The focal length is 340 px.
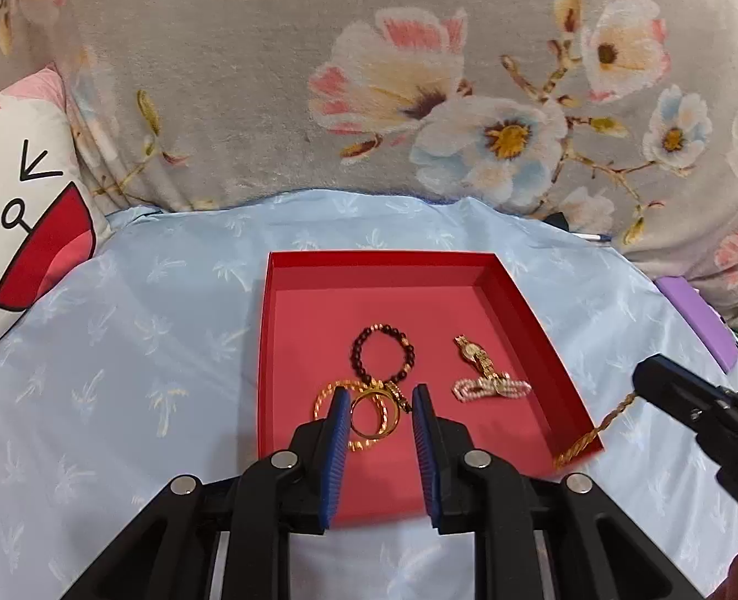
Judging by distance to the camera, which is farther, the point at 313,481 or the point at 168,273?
the point at 168,273

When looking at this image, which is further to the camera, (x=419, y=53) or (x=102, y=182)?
(x=102, y=182)

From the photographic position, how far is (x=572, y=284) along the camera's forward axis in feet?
1.298

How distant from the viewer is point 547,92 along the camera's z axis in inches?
12.98

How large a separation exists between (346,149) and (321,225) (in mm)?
108

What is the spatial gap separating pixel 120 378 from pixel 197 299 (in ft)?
0.376

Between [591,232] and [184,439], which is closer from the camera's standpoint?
[184,439]

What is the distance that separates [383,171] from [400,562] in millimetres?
444

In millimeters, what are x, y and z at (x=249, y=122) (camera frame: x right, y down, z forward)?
(-151, -223, 367)

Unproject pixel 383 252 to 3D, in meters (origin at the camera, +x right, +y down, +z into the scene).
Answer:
(0.014, -0.047, 0.338)

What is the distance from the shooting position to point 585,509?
50mm

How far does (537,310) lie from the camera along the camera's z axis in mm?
369

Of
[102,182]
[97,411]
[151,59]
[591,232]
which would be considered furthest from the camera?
[591,232]

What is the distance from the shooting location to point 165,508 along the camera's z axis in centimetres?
5.5

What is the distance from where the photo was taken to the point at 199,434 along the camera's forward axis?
223mm

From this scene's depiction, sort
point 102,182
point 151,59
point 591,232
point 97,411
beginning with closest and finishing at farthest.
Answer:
point 97,411 → point 151,59 → point 102,182 → point 591,232

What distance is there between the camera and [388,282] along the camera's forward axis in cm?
36.4

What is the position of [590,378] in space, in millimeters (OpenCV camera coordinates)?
(245, 86, 311)

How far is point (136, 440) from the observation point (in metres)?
0.206

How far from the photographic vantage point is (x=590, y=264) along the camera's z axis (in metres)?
0.422

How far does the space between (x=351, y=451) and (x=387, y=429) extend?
0.033m

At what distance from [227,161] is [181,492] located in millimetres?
441

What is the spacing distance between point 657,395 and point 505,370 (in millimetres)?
202
